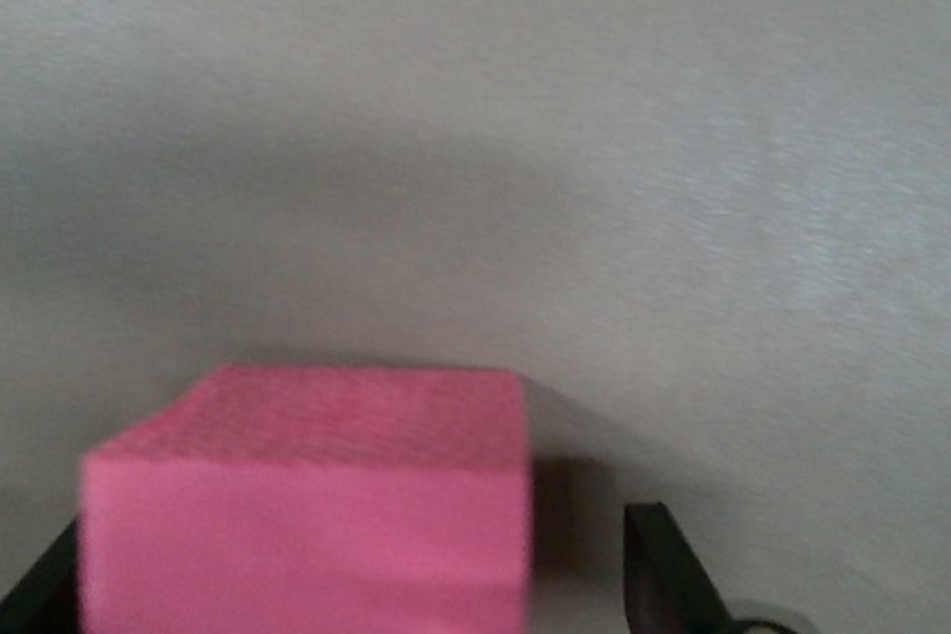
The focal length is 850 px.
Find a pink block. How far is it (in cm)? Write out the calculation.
Location: (304, 543)
Endpoints: (81, 547), (527, 547)
Size in pixels = 527 - 81 = 446 px
Physical size ~ 5.8 cm
Distance = focal length * physical size / size in pixels = 850 * 5.8 / 446 = 11.1 cm
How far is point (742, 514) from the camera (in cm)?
16.4
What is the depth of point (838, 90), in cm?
16.1
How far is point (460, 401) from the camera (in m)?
0.142
